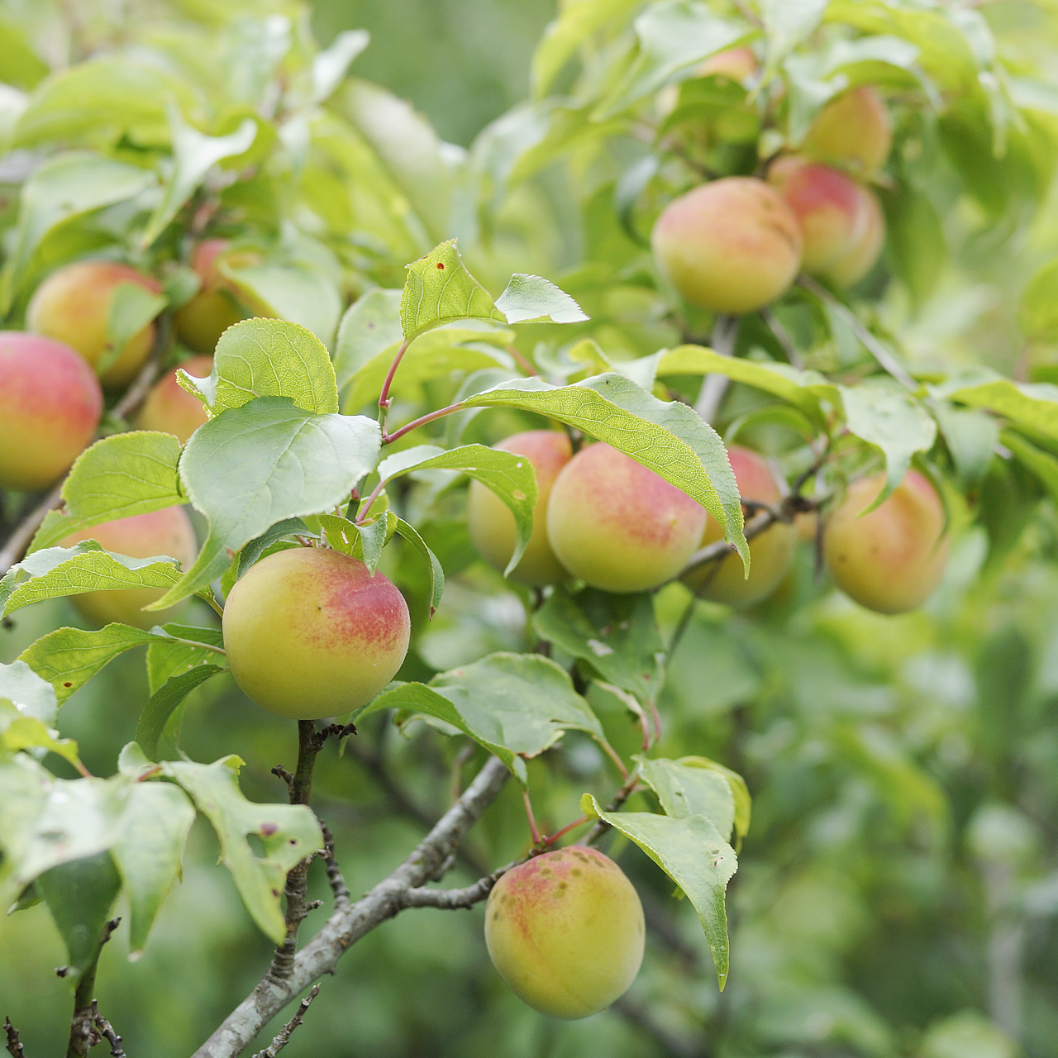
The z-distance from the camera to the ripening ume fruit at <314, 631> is 32.1 centimeters.
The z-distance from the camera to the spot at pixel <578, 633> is 42.3 centimeters.
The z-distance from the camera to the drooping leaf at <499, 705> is 38.8 centimeters.
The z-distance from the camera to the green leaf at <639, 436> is 33.4 centimeters.
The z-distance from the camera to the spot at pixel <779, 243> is 47.6 centimeters.
